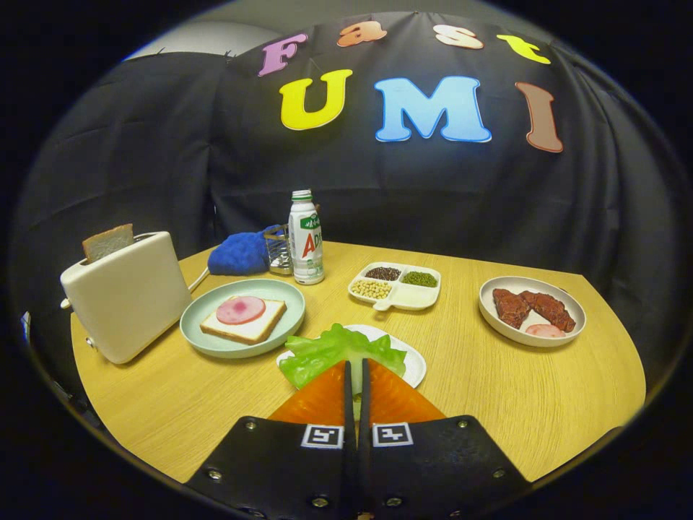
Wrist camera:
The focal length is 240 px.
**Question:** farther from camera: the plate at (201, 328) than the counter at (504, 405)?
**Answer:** yes

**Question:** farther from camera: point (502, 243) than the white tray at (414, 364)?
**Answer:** yes

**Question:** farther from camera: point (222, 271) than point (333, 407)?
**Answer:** yes

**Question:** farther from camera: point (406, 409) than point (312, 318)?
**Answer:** no

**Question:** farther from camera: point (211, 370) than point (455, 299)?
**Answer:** no

